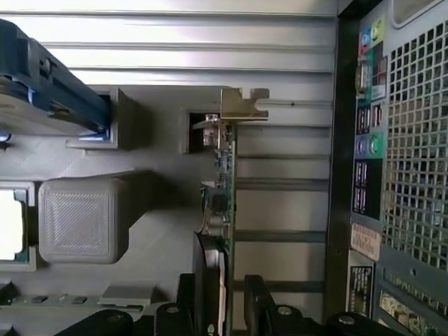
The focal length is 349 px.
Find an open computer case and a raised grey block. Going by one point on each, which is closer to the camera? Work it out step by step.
Open computer case: pixel (424, 149), depth ~ 16.6 cm
Raised grey block: pixel (81, 221), depth ~ 11.6 cm
Depths: 11.6 < 16.6
Closer: raised grey block
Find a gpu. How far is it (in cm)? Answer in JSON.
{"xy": [221, 195], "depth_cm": 19.0}
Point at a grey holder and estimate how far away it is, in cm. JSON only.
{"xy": [151, 149], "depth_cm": 25.5}
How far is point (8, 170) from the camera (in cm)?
25.8
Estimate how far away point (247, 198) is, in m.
0.263
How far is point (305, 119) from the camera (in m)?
0.257
